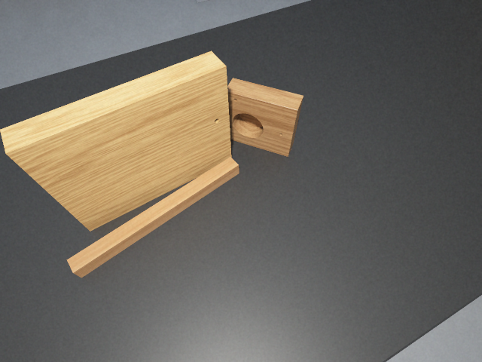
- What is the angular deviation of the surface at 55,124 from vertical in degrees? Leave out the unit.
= 90
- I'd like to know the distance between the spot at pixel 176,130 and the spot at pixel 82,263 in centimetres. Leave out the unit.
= 18.9
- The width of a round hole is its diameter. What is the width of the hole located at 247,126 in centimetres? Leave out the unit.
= 4.8
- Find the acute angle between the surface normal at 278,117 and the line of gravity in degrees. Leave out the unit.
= 90
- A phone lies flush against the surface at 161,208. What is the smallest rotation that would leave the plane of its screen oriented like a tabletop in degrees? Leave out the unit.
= 0
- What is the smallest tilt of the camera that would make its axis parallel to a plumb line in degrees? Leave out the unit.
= 33
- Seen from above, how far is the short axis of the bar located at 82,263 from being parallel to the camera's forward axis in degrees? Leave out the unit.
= 39
